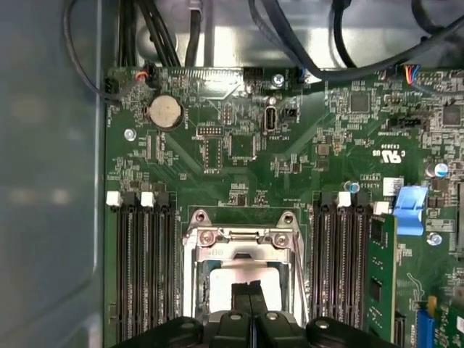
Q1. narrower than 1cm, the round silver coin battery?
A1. nope

